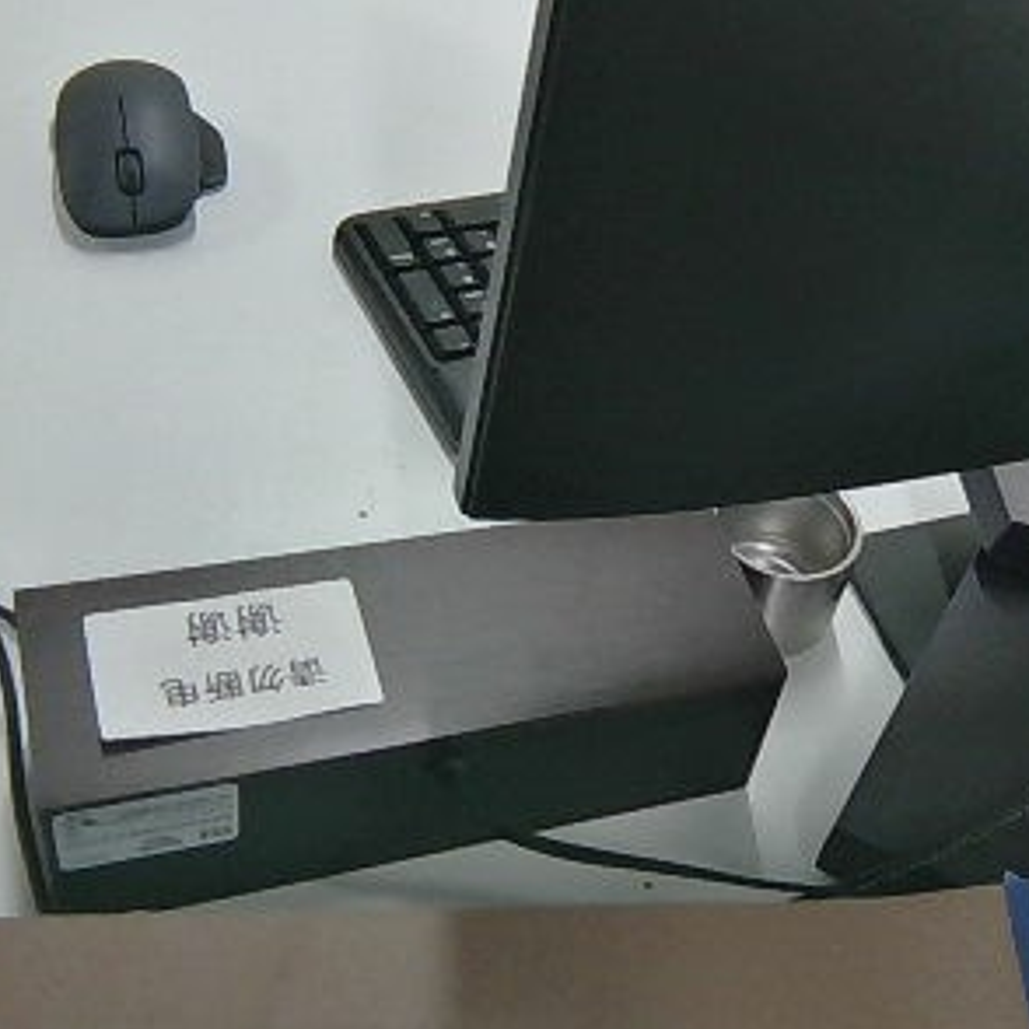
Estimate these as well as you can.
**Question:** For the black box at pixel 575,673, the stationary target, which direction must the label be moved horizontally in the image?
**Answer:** right

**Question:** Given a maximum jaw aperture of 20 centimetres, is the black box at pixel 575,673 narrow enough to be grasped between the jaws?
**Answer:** yes

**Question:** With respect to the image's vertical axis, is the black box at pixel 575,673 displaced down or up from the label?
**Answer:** up

